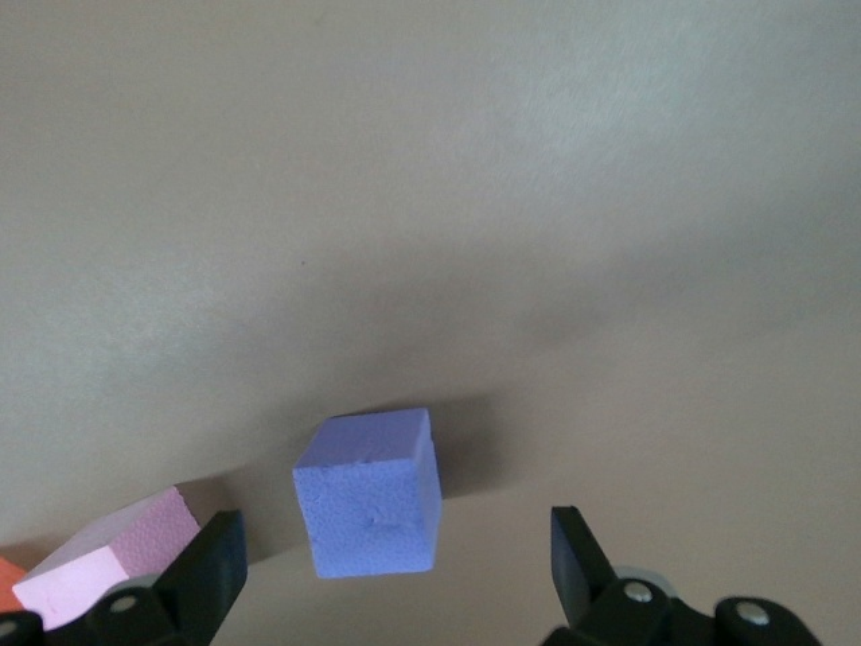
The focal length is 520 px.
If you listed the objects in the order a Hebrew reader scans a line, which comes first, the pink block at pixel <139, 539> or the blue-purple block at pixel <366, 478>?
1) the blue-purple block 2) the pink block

1

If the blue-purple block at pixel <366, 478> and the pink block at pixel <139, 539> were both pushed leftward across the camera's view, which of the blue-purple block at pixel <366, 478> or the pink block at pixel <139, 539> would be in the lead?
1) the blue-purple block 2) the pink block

2

